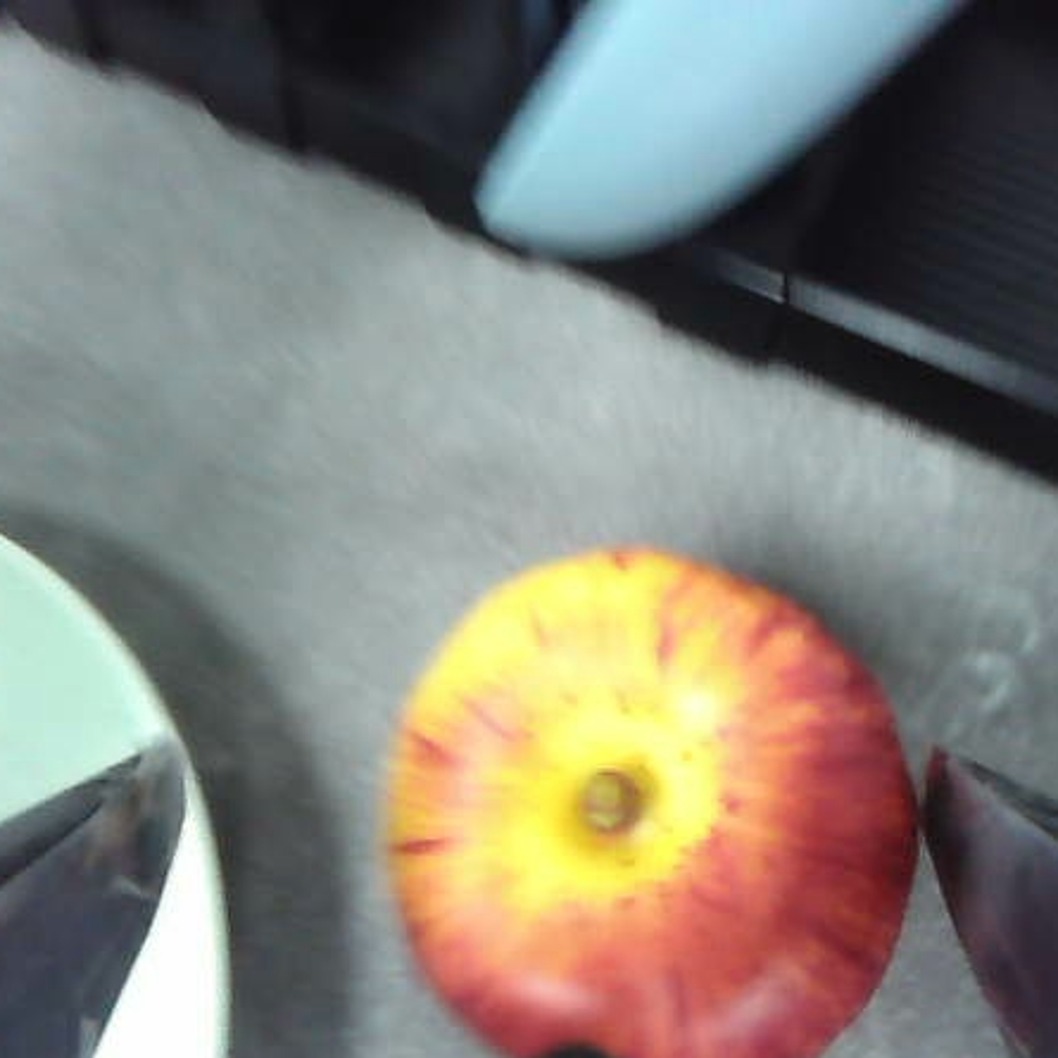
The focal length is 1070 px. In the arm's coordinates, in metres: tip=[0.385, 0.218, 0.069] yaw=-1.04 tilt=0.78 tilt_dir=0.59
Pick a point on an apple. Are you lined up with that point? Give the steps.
Apple: at (659, 811)
Spot straight below the gripper: (557, 774)
Error right in the image ≈ 0.012 m
Error up in the image ≈ -0.007 m
Image right, in the arm's axes = (cos(yaw), sin(yaw)) = (cos(-1.04), sin(-1.04)) = (0.506, -0.862)
Image up, in the arm's axes = (-sin(yaw), cos(yaw)) = (0.862, 0.506)
Move = error right * image right + error up * image up = 0.012 * (0.506, -0.862) + (-0.007) * (0.862, 0.506) = (0.000, -0.014) m
New position = tip + move = (0.385, 0.218) + (0.000, -0.014) = (0.385, 0.204) m
Length of the move = sqrt(0.000^2 + (-0.014)^2) = 0.014 m
Lined up (within 0.02 m)? 0.014 < 0.02, so yes
